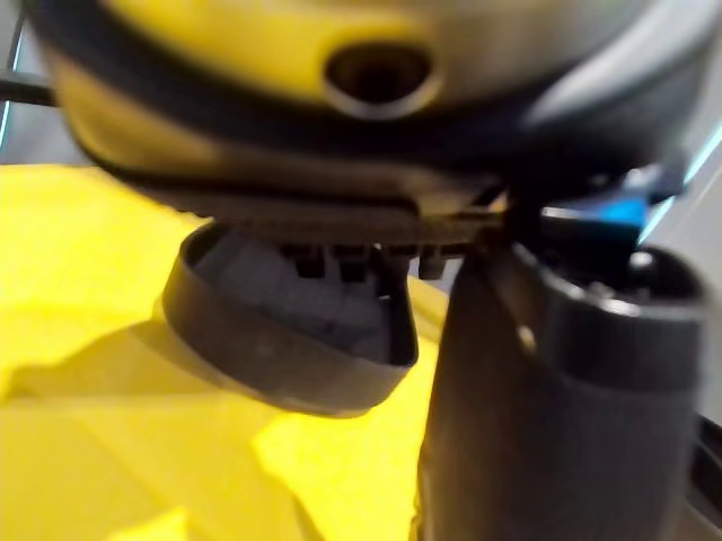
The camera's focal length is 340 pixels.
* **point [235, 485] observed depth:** 12 cm.
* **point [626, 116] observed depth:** 5 cm.
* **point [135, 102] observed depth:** 4 cm.
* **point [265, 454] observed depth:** 14 cm.
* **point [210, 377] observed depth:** 15 cm.
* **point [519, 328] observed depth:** 5 cm.
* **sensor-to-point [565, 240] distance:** 5 cm.
